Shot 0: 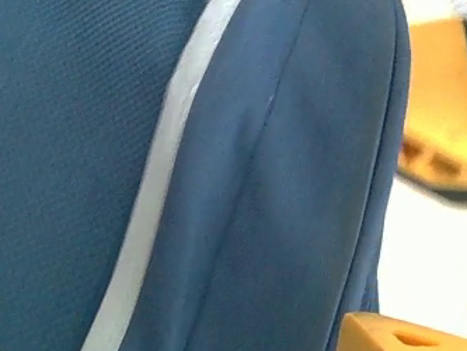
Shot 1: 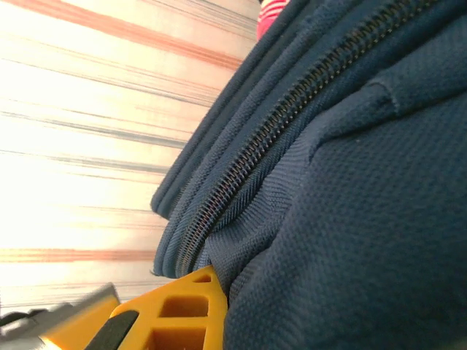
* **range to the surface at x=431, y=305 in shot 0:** 16.7 inches
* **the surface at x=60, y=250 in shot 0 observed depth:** 5.6 inches
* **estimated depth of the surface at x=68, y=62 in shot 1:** 22.1 inches
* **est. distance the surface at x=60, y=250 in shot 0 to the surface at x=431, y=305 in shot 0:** 13.7 inches
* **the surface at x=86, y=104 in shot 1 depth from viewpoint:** 23.3 inches
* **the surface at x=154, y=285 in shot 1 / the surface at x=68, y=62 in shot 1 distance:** 22.1 inches
